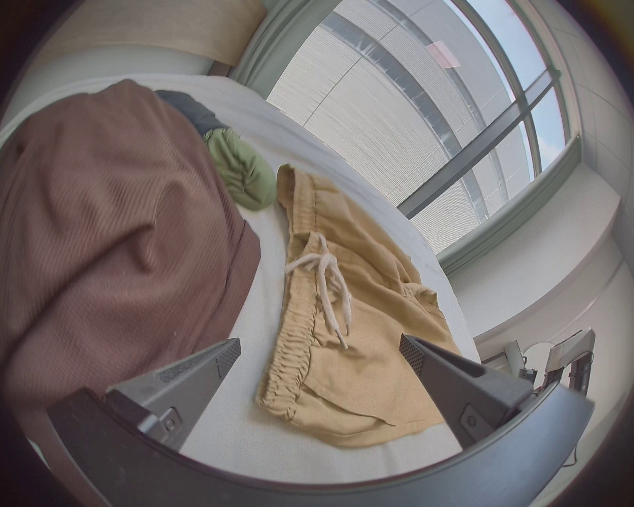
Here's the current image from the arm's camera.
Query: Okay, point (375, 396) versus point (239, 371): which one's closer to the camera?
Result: Pretty sure it's point (239, 371).
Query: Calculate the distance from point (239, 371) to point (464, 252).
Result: Estimated: 2107 millimetres.
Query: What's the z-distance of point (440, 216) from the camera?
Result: The camera is 1340 millimetres from point (440, 216).
